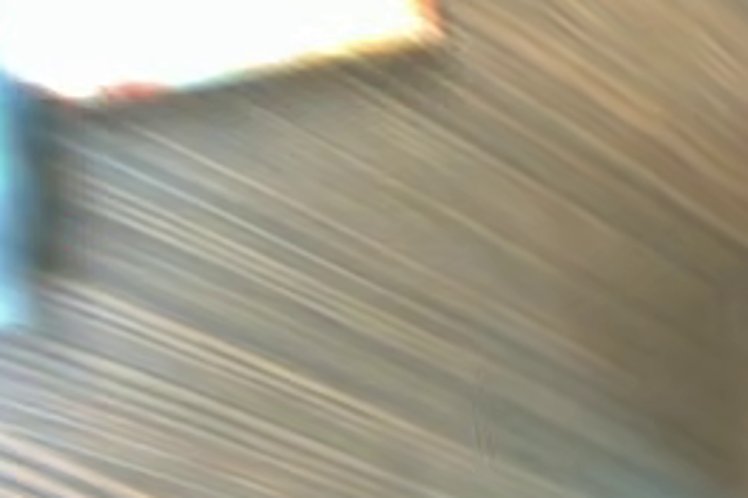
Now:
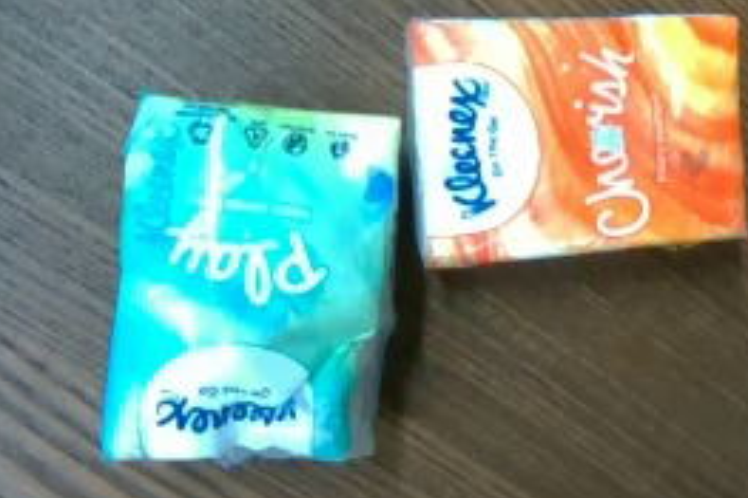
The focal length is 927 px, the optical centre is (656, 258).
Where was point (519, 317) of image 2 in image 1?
[193, 154]
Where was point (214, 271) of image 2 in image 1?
out of view
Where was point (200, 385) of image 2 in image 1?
out of view
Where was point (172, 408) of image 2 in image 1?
out of view
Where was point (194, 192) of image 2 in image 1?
out of view
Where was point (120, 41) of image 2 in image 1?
out of view
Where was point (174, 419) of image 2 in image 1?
out of view
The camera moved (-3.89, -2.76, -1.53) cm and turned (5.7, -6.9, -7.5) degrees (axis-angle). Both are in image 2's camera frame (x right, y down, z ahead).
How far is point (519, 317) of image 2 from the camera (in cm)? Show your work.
In image 1: (193, 154)
Lens distortion: small
Corrected for the turn = (193, 154) rotated by (-5.7, 6.9, 7.5) degrees = (339, 200)
Disparity in x = 339 - 519 = -180 px
Pixels from centre = 339 - 656 = -317 px
Depth = (focal length * move right - pixels from centre * move ahead) / disparity = (927 * (-3.89) - (-317) * (-1.53)) / (-180) = (-3606.03 - 485.01) / (-180) = -4091.04 / (-180) = 22.7 cm
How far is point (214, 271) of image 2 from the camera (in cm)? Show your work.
In image 1: out of view, so can't triangulate
Depth by eye ≈ 17.1 cm
